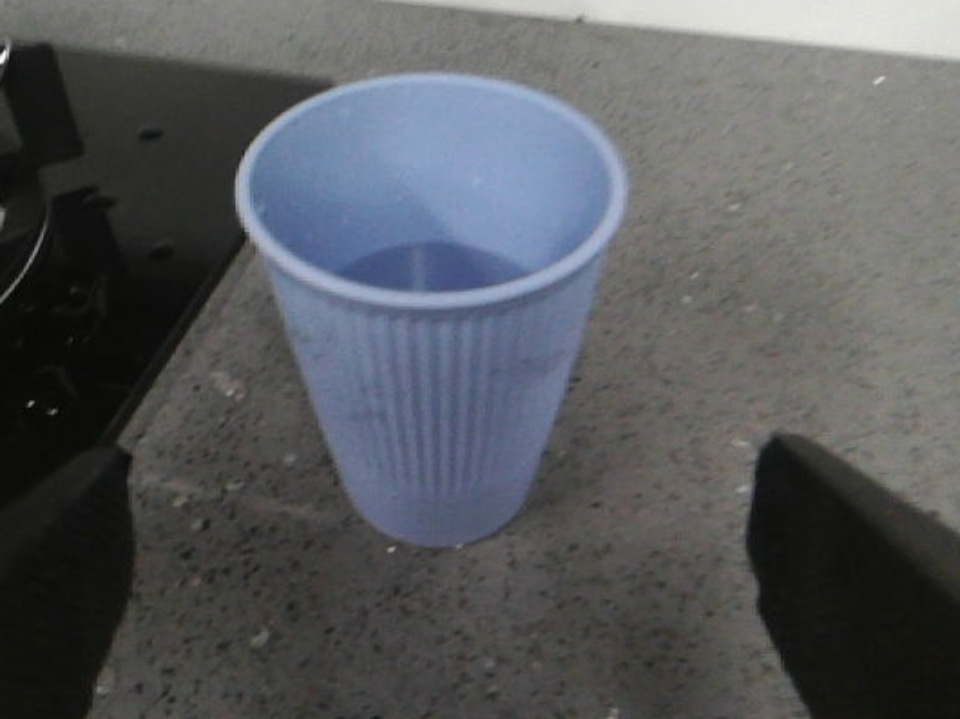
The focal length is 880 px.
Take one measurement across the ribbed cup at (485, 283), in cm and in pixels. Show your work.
True size ≈ 7.5 cm
Edges: (296, 356), (615, 233)
Size in the image = √((615 − 296)² + (356 − 233)²) = 342 px
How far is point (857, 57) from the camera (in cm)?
44.5
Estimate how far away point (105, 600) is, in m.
0.093
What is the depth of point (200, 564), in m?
0.238
